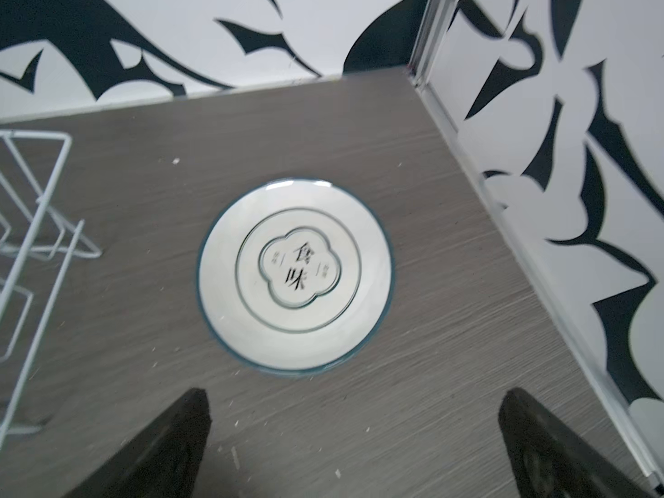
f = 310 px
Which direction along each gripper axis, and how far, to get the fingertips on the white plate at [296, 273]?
7.0 cm to the left, then 9.7 cm down, then 20.8 cm forward
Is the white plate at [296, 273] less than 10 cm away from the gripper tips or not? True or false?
false
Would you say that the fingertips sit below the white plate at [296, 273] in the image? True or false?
true
